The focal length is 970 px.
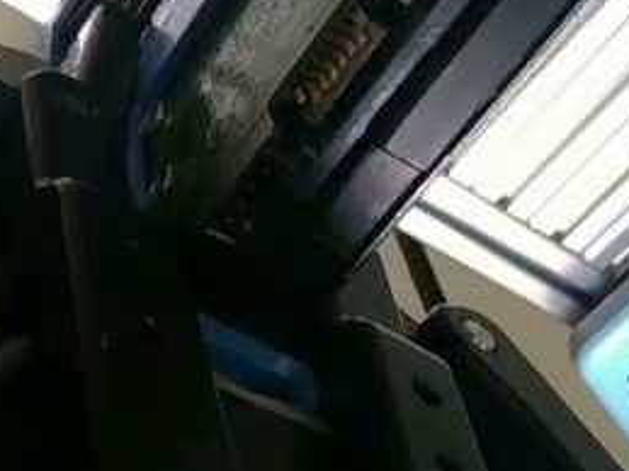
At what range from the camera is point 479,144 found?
0.489 m

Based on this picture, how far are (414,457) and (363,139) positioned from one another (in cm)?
3.5

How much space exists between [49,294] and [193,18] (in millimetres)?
54

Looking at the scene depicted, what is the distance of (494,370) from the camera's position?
0.120 metres

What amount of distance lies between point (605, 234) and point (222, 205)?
1.488ft

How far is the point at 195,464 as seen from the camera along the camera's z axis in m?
0.076

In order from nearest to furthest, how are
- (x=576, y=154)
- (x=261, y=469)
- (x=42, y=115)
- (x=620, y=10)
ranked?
(x=261, y=469) → (x=42, y=115) → (x=620, y=10) → (x=576, y=154)

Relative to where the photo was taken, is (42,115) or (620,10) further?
(620,10)

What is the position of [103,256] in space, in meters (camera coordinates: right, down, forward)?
(-0.020, 0.002, 0.090)

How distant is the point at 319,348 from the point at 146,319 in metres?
0.032

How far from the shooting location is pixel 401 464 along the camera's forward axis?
0.299 ft

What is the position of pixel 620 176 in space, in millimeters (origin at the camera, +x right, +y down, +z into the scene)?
(150, -31, 515)

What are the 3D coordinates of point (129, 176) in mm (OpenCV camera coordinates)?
(-23, -7, 121)

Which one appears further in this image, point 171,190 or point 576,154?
point 576,154

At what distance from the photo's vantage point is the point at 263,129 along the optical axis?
0.109m

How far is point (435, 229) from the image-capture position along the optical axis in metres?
0.510

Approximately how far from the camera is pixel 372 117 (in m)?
0.108

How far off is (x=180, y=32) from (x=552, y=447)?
6.8 cm

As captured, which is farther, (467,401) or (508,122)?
(508,122)

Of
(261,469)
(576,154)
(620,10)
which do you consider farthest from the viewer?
(576,154)

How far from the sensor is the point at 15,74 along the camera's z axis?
0.123 metres

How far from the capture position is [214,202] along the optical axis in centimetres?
11.2
